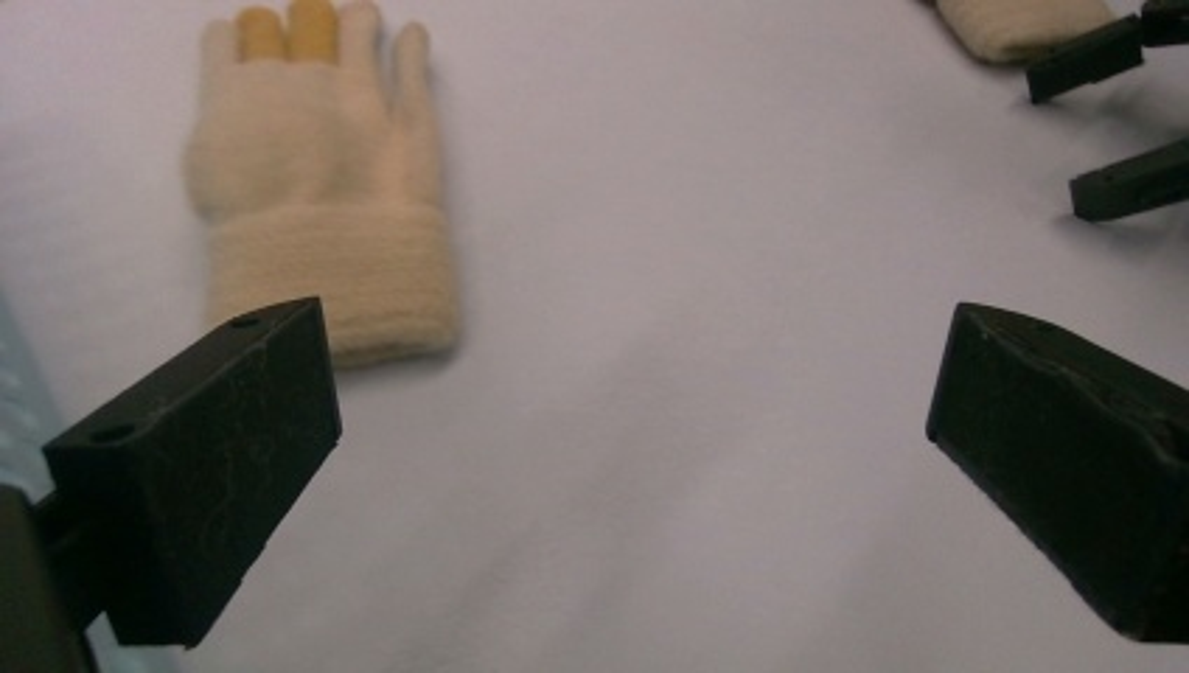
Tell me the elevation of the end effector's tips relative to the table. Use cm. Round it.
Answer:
about 8 centimeters
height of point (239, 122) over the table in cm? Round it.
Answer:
about 3 centimeters
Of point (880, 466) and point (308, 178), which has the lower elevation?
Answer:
point (880, 466)
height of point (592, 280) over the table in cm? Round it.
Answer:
about 0 centimeters
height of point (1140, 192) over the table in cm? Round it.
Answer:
about 2 centimeters
